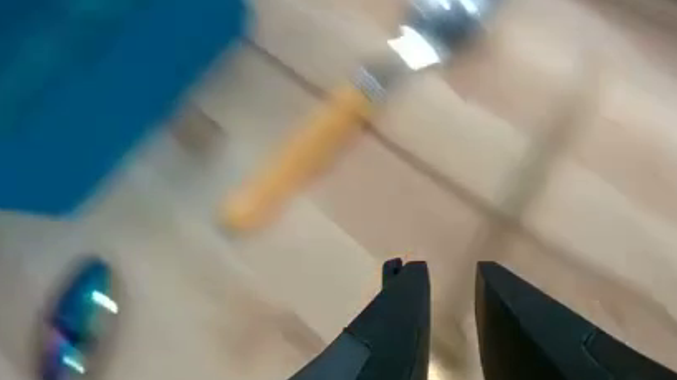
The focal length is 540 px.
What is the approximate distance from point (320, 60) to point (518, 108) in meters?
0.113

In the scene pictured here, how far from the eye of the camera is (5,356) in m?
0.317

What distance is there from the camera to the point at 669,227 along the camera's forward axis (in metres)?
0.205

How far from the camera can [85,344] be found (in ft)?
0.957

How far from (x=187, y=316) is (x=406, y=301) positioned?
0.723 ft

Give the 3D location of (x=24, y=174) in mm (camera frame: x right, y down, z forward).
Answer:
(-156, -8, 291)

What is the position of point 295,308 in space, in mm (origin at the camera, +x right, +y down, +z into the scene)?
(-20, 56, 259)

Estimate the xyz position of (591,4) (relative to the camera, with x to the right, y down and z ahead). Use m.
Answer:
(0.123, -0.091, 0.249)

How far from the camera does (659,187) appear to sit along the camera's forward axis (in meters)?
0.212

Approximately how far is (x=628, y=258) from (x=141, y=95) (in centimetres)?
25.8

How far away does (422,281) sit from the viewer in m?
0.092

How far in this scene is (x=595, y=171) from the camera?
22.4cm

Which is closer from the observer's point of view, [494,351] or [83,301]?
[494,351]

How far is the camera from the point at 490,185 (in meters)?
0.240

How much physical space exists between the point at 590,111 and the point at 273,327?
0.179m

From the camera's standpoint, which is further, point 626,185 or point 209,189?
point 209,189

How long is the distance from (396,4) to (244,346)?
19.4 centimetres

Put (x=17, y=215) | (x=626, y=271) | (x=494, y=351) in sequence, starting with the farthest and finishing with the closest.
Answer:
(x=17, y=215)
(x=626, y=271)
(x=494, y=351)

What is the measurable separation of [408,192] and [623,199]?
0.316 ft

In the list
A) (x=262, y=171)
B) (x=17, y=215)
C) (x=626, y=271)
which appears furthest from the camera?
(x=17, y=215)

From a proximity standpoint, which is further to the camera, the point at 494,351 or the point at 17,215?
the point at 17,215

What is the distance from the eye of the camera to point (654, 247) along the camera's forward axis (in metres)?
0.205

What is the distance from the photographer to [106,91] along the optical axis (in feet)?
0.952
